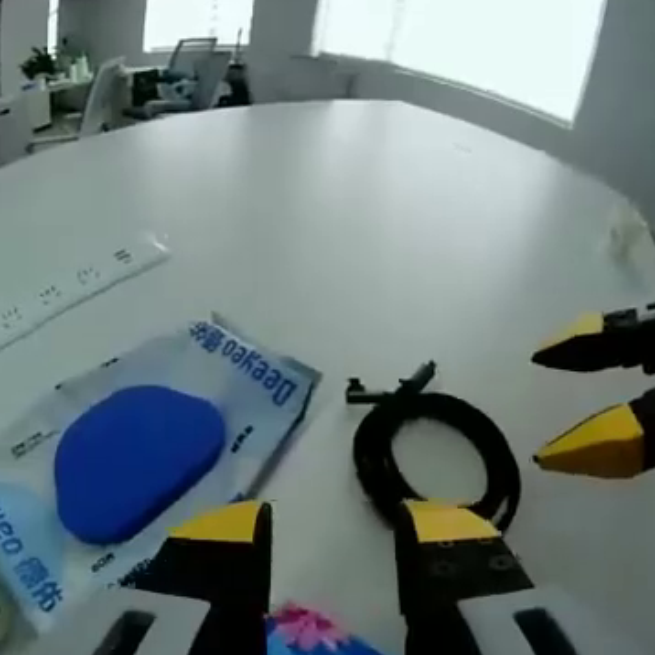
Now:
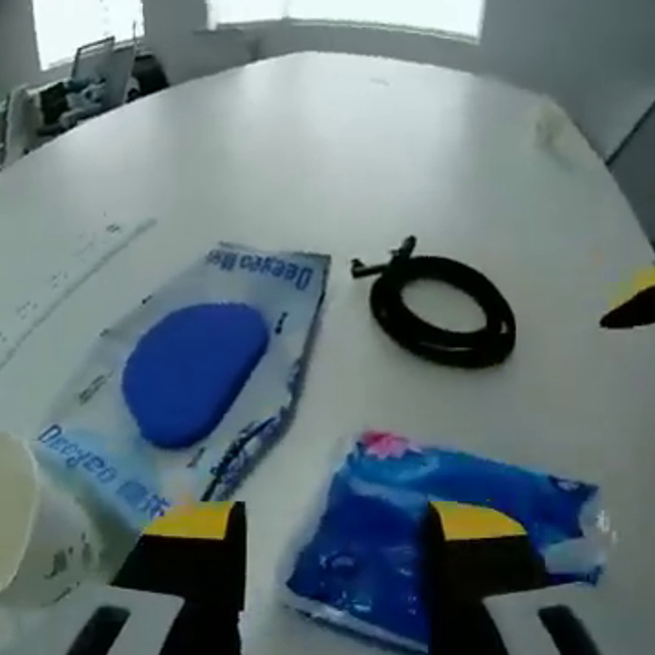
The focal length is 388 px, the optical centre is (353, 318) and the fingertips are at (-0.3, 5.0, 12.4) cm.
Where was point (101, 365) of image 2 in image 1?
[44, 421]
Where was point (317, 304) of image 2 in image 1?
[290, 427]
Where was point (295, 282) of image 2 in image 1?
[273, 394]
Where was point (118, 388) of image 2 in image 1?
[52, 454]
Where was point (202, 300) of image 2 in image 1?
[166, 383]
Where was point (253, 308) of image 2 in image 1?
[217, 410]
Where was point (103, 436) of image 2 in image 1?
[26, 498]
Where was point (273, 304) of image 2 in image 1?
[241, 412]
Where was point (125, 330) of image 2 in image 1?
[78, 390]
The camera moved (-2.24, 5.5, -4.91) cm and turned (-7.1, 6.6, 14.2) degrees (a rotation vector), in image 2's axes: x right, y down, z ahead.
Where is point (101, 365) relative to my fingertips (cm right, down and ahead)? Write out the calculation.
In image 1: (44, 421)
Lens distortion: too large to triangulate
Depth by eye ≈ 20.8 cm
Right of the camera ≈ -16.0 cm
Down from the camera ≈ 3.0 cm
Offset = (right, down, depth) - fingertips = (-16.0, 3.0, 20.8) - (-0.3, 5.0, 12.4) = (-15.7, -2.0, 8.4) cm
Between the fingers? no
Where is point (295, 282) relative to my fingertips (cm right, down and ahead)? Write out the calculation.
In image 1: (273, 394)
Lens distortion: small
With the camera's turn undone = (273, 394) rotated by (7.1, -6.6, -14.2) degrees = (243, 370)
Disparity in y = 370 - 282 = 88 px
Pixels from centre = 370 - 318 = 52 px
Depth = (focal length × move down - pixels from centre × move ahead) / disparity = (388 × 5.5 - 52 × (-4.91)) / 88 = (2134 - (-255.32)) / 88 = 2389.32 / 88 = 27.2 cm
Right of the camera = (x - centre x) × depth / focal length = (295 - 353) × 27.2 / 388 = -4.1 cm
Down from the camera = (y - centre y) × depth / focal length = (282 - 318) × 27.2 / 388 = -2.5 cm
Offset = (right, down, depth) - fingertips = (-4.1, -2.5, 27.2) - (-0.3, 5.0, 12.4) = (-3.8, -7.5, 14.8) cm
Between the fingers? no
